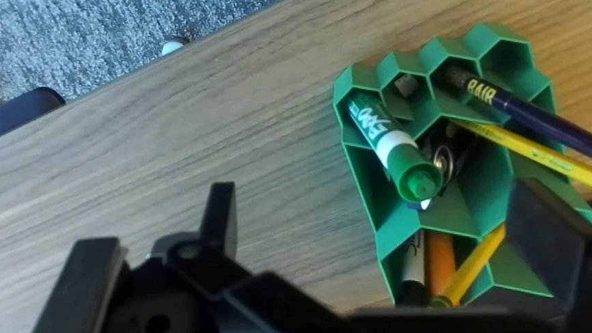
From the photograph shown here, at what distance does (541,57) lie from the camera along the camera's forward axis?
0.956 ft

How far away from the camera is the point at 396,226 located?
10.57 inches

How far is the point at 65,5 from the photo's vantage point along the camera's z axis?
1045 mm

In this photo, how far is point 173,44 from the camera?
3.419 ft

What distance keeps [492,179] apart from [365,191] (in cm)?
6.6

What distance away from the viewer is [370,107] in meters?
0.255

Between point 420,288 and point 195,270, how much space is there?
179 millimetres

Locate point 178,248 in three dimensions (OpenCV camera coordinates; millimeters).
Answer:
(-27, 19, 115)

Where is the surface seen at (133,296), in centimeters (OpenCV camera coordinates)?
(-3.5, 2.8, 10.9)

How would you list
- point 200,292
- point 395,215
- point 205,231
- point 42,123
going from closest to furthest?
point 200,292 < point 205,231 < point 395,215 < point 42,123

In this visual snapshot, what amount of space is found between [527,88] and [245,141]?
173 millimetres

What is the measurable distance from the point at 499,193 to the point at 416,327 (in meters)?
0.180

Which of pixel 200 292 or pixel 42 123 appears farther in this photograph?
pixel 42 123

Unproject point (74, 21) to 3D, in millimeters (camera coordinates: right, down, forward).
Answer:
(-477, -312, 1059)

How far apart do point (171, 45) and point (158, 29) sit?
0.166 ft

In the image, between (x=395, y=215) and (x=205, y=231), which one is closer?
(x=205, y=231)

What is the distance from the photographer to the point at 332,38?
0.981 feet

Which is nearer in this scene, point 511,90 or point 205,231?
point 205,231

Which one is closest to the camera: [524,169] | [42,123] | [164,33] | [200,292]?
[200,292]

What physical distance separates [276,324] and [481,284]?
0.670 ft

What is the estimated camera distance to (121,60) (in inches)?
42.89

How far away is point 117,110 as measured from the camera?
335 mm

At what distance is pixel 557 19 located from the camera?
0.282 m
